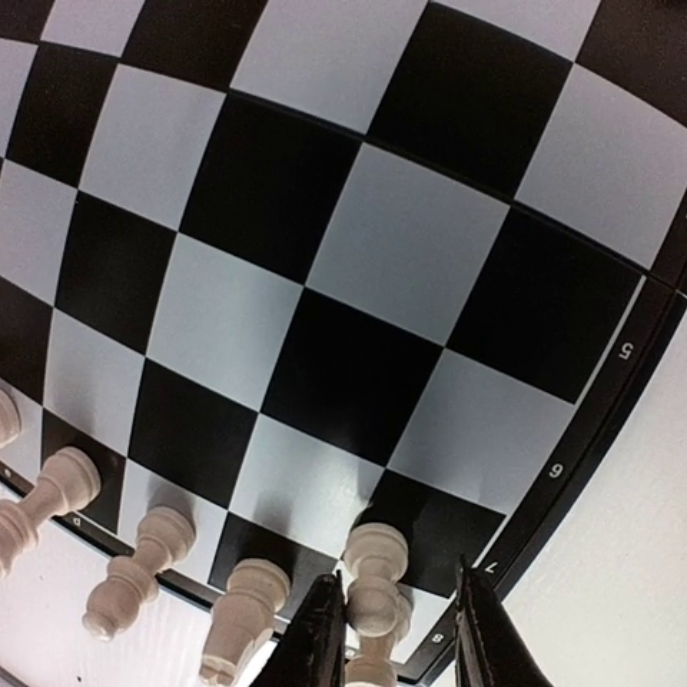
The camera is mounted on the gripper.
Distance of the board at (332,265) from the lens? 9.8 cm.
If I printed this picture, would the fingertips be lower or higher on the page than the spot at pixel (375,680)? Higher.
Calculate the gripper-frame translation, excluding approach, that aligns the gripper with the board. 1.3 cm to the left / 5.9 cm up.
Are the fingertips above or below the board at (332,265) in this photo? Below.
